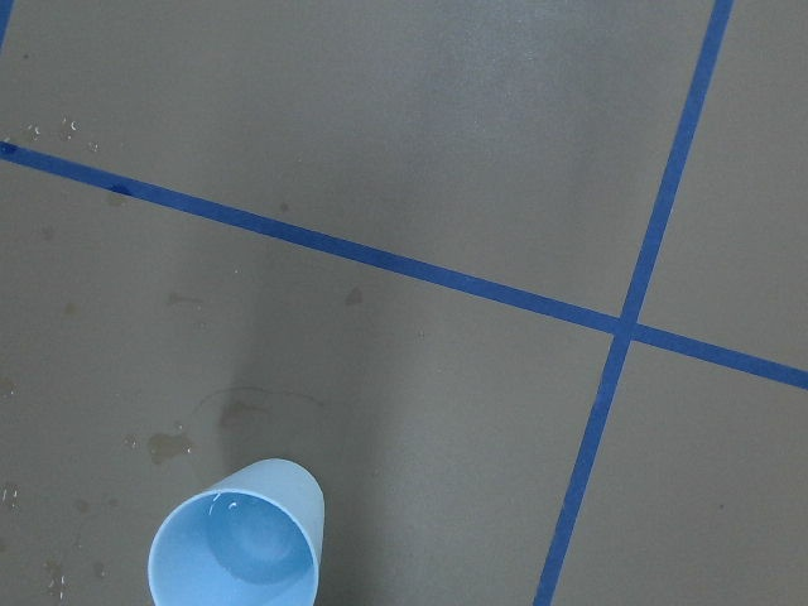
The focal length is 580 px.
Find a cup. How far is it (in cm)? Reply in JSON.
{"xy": [243, 543], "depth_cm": 33.0}
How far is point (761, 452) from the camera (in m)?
0.334
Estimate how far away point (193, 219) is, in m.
0.337
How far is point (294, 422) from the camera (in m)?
0.341
